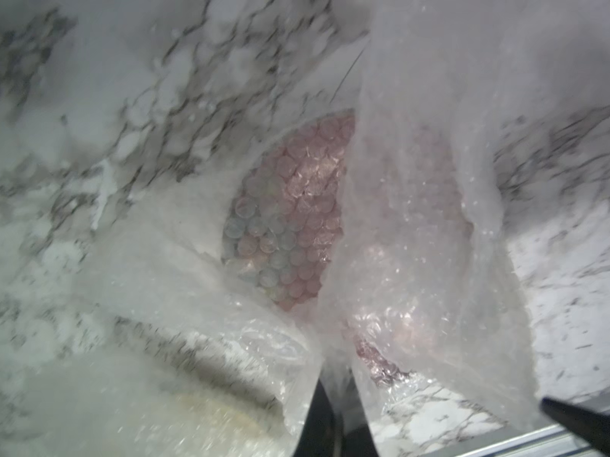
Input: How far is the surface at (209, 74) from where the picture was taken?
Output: It's about 14.8 centimetres away.
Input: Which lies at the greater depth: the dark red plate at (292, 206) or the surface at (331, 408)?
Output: The dark red plate at (292, 206) is deeper.
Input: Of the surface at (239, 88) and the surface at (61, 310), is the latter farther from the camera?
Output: yes
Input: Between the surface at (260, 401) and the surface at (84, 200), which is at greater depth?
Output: That's the surface at (260, 401).
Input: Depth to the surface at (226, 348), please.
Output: That's 20.2 centimetres.
